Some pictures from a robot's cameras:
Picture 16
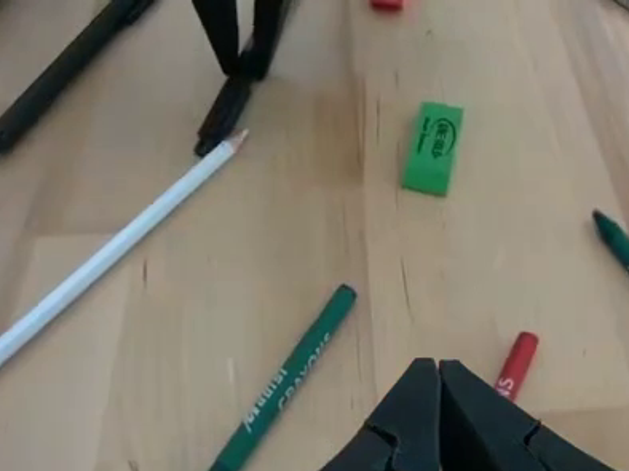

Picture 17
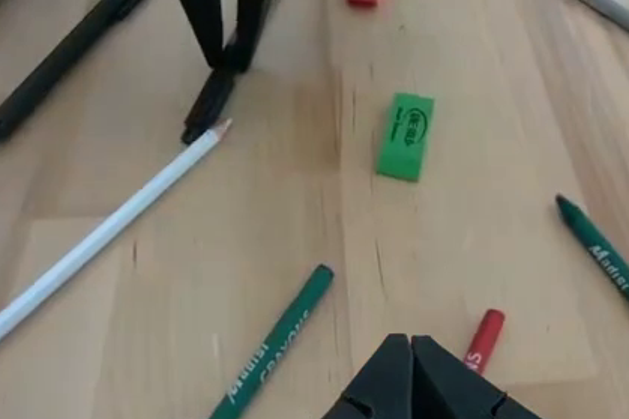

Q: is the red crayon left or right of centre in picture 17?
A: Right.
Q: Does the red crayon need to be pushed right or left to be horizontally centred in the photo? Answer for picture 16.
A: Left.
